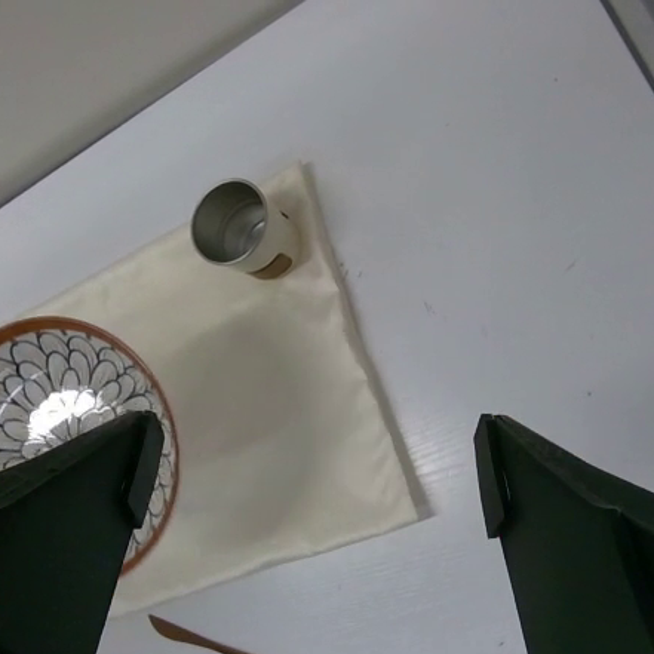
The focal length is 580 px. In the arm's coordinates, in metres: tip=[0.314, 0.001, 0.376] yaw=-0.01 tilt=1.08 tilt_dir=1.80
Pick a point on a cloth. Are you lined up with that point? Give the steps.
Cloth: at (289, 458)
Going straight down, the gripper lands at: (508, 440)
Offset right in the picture ~ -0.198 m
Offset up in the picture ~ -0.018 m
Picture right, in the arm's axes = (cos(yaw), sin(yaw)) = (cos(-0.01), sin(-0.01)) = (1.000, -0.010)
Picture up, in the arm's axes = (-sin(yaw), cos(yaw)) = (0.010, 1.000)
Move = offset right * picture right + offset up * picture up = -0.198 * (1.000, -0.010) + (-0.018) * (0.010, 1.000) = (-0.198, -0.016) m
New position = tip + move = (0.314, 0.001) + (-0.198, -0.016) = (0.116, -0.015) m
Distance to move = sqrt((-0.198)**2 + (-0.016)**2) = 0.199 m
Lined up (within 0.02 m)? 0.199 >= 0.02, so no
